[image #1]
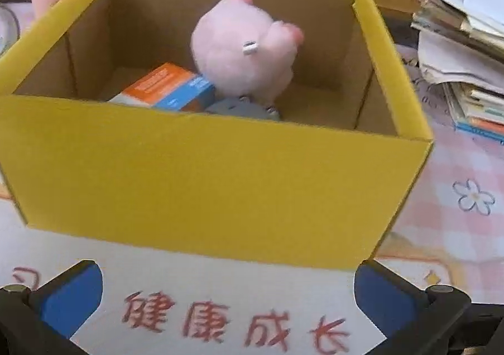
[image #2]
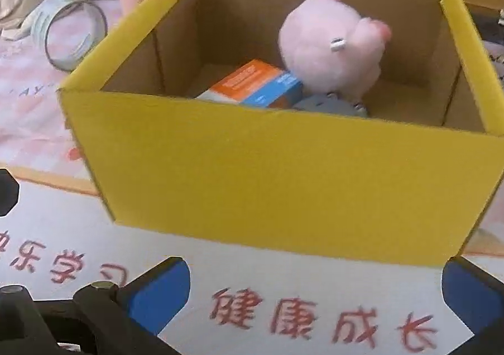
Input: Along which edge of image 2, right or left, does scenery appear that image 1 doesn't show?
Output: Left.
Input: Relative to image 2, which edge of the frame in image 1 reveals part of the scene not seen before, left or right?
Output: Right.
